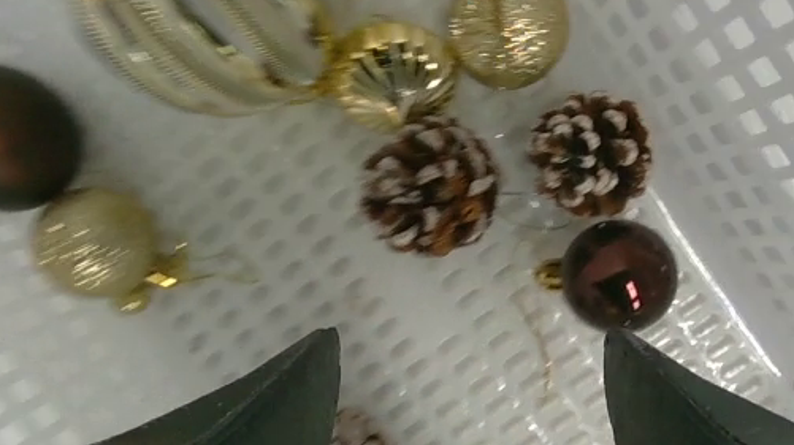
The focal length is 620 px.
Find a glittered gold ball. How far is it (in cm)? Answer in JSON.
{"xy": [95, 235], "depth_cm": 19.8}
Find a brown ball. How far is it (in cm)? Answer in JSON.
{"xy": [21, 140], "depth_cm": 18.8}
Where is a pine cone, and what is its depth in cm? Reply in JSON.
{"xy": [588, 151], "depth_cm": 18.0}
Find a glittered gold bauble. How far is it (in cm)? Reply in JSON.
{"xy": [507, 16], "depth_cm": 17.9}
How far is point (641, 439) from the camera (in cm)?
11.7
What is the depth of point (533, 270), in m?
0.221
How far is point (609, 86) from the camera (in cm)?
20.3
